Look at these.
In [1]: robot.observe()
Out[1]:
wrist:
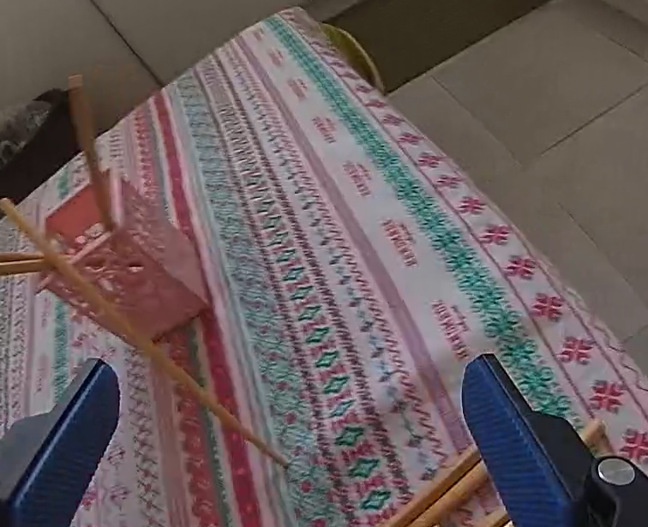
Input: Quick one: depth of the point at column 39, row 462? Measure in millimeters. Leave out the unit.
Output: 73
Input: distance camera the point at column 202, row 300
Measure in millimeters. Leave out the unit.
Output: 357
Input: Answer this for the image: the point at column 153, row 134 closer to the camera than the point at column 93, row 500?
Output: No.
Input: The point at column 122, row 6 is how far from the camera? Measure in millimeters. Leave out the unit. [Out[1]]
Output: 973
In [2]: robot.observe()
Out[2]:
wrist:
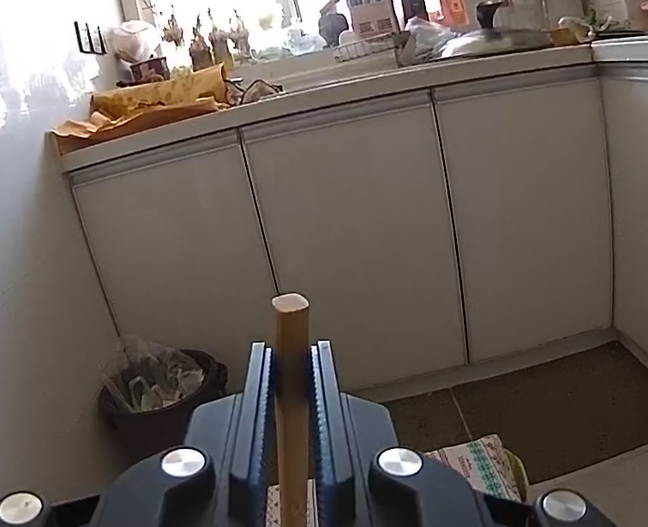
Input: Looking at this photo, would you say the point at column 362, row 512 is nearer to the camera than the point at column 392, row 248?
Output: Yes.
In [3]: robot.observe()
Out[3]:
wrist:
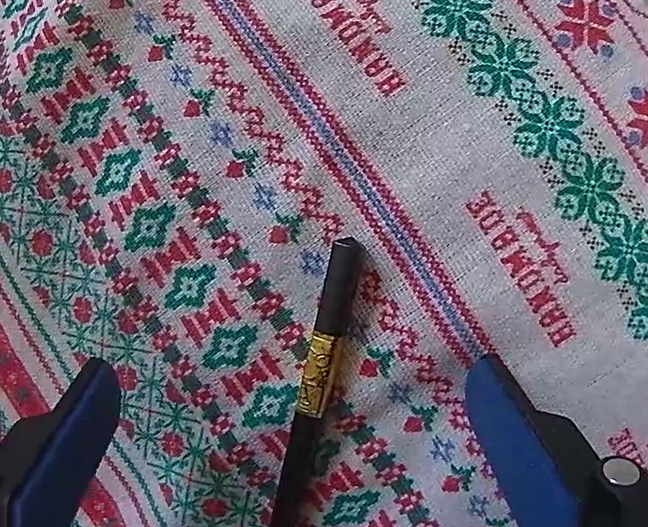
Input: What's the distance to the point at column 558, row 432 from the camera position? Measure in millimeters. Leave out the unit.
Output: 88
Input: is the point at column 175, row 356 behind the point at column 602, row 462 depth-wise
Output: Yes.
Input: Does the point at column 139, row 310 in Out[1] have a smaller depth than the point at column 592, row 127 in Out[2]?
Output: Yes.
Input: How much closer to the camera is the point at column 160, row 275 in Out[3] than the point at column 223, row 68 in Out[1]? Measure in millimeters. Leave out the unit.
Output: 416
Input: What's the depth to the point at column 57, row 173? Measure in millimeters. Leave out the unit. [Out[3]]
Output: 133
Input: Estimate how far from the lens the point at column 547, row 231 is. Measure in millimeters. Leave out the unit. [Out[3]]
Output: 116
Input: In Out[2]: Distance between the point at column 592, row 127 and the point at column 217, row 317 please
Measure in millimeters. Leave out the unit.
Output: 948
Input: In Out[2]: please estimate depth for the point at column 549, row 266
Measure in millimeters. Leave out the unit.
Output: 1156
